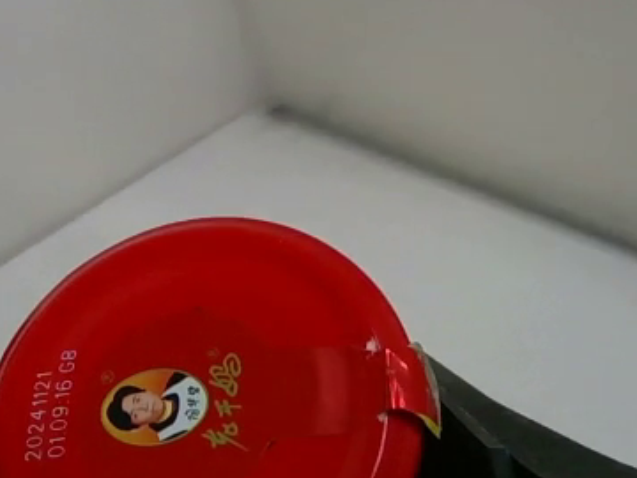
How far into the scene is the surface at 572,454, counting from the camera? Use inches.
Around 3.5 in.

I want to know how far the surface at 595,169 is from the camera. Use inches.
Around 23.8 in.

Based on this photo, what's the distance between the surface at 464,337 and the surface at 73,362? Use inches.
Around 18.6 in.

